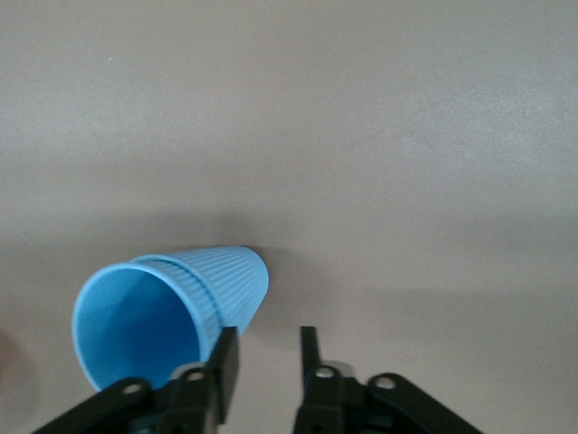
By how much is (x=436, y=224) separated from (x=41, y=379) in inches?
15.76

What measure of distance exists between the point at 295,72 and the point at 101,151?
0.181 m

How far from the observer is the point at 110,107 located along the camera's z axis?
0.980 ft

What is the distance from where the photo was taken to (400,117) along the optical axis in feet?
0.891

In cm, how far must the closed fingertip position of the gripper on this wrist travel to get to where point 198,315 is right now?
3.6

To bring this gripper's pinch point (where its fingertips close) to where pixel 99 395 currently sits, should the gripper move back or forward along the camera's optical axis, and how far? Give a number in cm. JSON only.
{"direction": "back", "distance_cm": 5.8}

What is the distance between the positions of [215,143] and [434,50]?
7.33 inches

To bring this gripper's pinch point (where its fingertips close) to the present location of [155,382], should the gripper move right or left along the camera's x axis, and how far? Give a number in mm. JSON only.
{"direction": "left", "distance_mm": 63}

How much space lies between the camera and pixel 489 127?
0.264m

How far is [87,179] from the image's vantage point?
0.309m

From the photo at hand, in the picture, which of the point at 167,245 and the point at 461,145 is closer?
the point at 461,145

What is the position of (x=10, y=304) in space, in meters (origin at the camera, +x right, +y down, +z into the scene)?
(-0.273, 0.083, 0.336)

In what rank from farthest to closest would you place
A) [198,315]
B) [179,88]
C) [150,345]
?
1. [179,88]
2. [150,345]
3. [198,315]

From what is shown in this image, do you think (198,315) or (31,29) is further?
(31,29)

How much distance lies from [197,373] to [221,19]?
0.878ft

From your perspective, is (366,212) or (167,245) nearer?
(366,212)

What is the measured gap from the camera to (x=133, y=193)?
0.306 m

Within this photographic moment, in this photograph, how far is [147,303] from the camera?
0.222 m

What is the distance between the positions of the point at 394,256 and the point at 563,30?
20.4 cm

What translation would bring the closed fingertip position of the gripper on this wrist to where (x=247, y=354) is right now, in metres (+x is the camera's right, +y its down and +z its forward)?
(-0.028, 0.063, 0.149)

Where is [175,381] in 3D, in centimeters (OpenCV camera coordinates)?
(-3.8, 5.4, 11.5)

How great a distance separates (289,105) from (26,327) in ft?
1.079

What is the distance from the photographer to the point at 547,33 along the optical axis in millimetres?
252

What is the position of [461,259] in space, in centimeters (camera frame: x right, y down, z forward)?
(13.6, 3.3, 28.0)

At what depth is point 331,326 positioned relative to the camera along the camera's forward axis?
300 millimetres

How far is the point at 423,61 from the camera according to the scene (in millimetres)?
264

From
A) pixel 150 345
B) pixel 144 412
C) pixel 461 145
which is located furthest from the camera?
pixel 461 145
